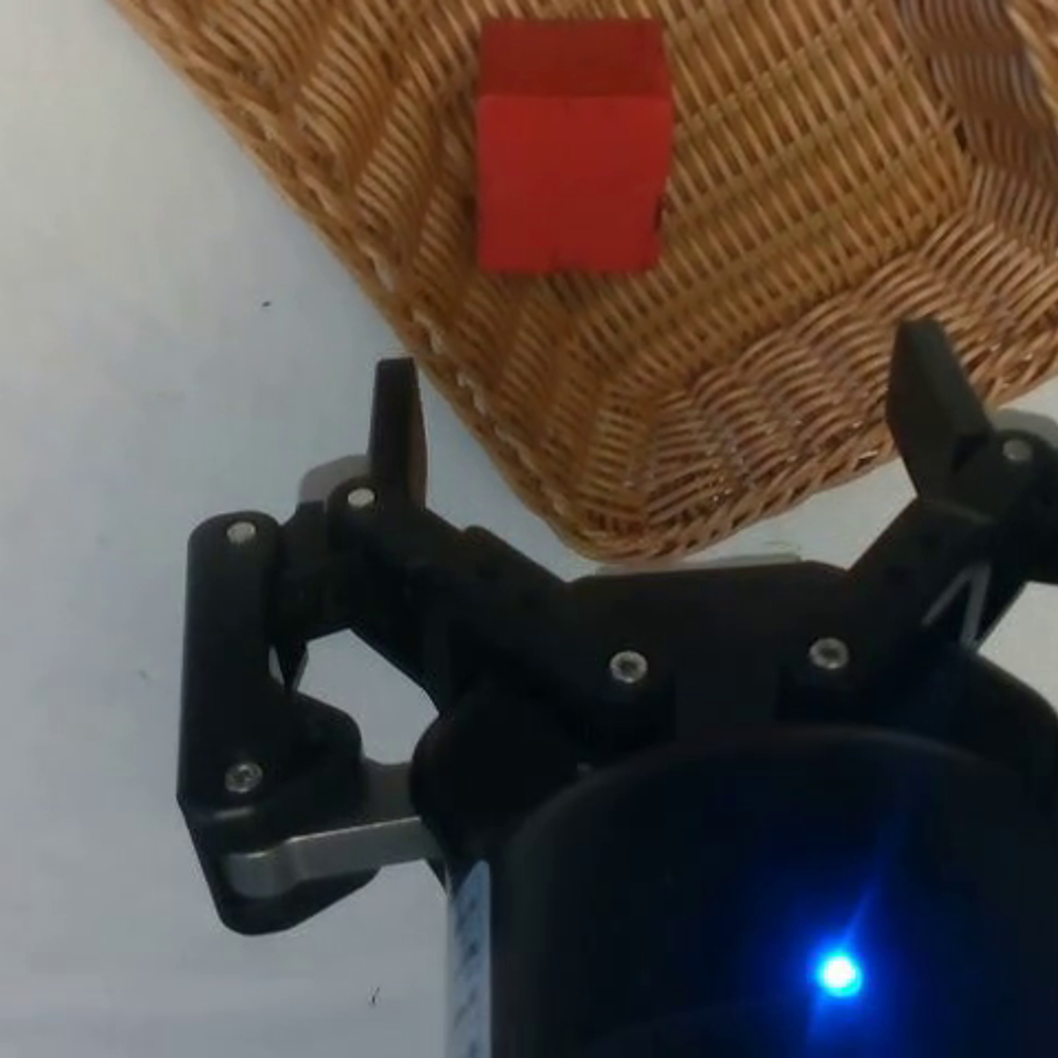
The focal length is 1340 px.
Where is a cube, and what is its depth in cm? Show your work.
Pixel: (574, 115)
Edges: (479, 147), (671, 147)
Span in pixels = 671 - 479 = 192 px
Actual span ≈ 4.9 cm
Distance = focal length × actual span / span in pixels = 1340 × 4.9 / 192 = 34.2 cm
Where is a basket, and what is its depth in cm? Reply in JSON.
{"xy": [893, 159], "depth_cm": 41.0}
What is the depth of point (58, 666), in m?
0.541
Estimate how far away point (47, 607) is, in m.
0.520
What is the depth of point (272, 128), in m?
0.343
